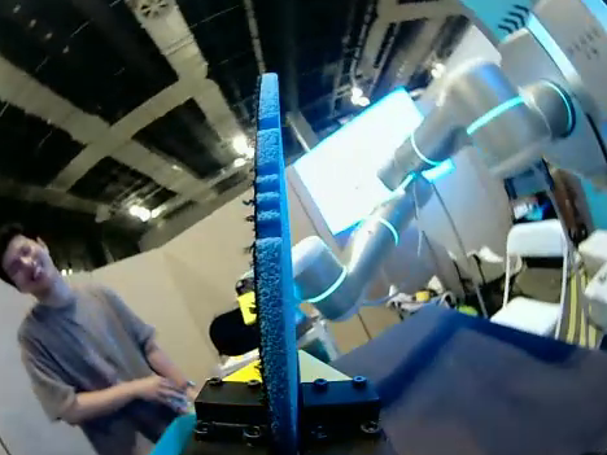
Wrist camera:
> The surface at (x=353, y=205) is how far from the camera? Use cm.
201 cm.
> Estimate depth: the surface at (x=82, y=196). Use cm.
415 cm.
> Work out how far the surface at (x=148, y=316) is from the camera's viewpoint. Use cm.
218 cm.
> Camera-to-surface at (x=195, y=287) range? Use cm.
250 cm.
